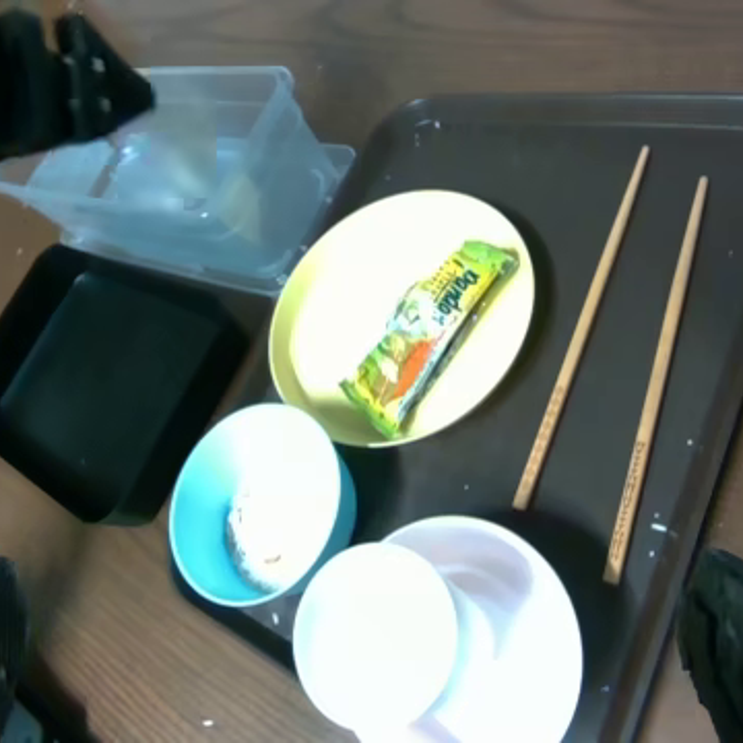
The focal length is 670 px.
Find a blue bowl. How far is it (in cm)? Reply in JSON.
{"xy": [269, 446], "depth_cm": 42.9}
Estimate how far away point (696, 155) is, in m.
0.393
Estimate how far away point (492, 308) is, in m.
0.414
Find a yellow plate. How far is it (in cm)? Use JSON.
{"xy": [397, 238], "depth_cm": 47.3}
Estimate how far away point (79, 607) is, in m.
0.479
